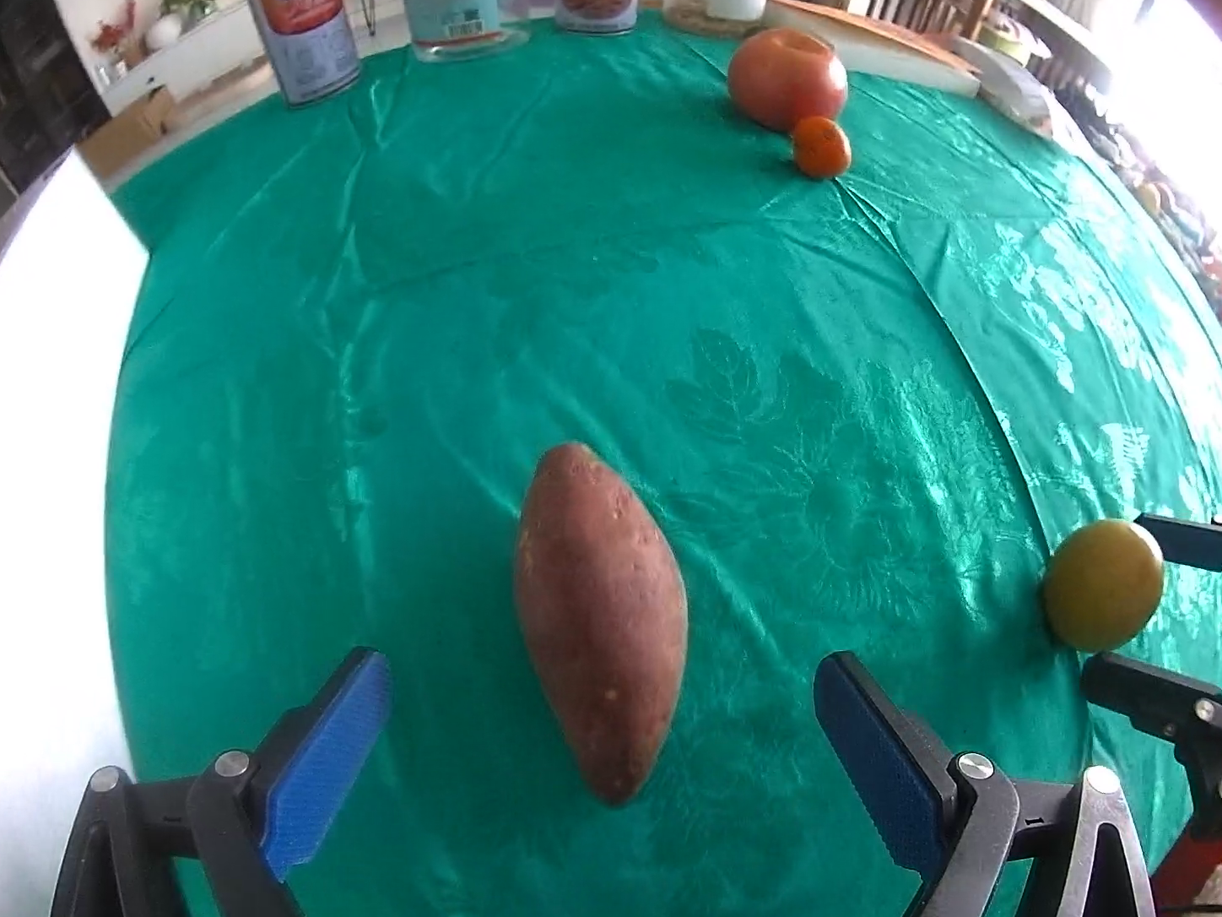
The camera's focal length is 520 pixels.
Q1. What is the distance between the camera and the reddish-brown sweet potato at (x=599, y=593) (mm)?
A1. 108 millimetres.

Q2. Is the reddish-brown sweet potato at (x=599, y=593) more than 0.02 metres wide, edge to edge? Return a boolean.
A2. True

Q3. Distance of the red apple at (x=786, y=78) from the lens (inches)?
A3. 7.3 inches.

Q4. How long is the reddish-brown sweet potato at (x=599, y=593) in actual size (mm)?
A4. 78 millimetres.

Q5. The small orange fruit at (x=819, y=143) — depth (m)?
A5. 0.188 metres.

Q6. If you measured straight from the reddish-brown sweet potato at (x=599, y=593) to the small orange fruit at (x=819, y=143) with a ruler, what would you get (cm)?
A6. 23.2 centimetres.

